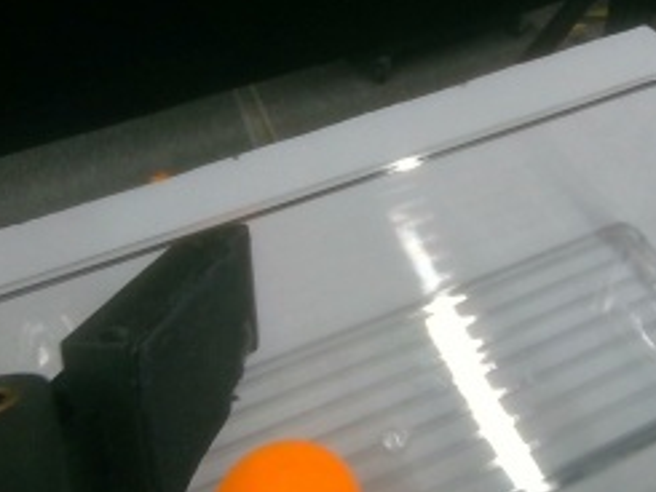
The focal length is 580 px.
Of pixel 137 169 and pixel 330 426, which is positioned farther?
pixel 137 169

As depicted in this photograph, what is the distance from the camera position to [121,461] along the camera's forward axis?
0.071m

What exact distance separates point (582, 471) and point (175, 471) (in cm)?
14.3

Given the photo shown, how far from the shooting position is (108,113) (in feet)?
3.832

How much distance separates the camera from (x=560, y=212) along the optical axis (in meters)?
0.233

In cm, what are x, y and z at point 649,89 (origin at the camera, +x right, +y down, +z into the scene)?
(10.5, -5.1, 17.5)

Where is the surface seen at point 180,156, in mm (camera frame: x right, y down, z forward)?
(-311, -196, 1318)

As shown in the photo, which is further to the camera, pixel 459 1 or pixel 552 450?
pixel 459 1

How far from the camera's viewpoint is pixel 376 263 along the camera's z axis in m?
0.234

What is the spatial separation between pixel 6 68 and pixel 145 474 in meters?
1.147

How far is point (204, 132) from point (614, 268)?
123.2cm

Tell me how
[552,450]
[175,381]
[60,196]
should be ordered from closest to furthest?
[175,381] → [552,450] → [60,196]

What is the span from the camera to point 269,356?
217mm

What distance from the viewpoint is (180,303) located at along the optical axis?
2.96 inches

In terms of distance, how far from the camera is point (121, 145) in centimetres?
136.7

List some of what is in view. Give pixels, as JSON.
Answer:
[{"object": "clear plastic tray", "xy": [552, 298]}, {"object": "orange ball", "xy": [287, 490]}]

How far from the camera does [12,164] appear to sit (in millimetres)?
1385

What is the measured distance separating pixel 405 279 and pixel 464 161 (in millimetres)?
71
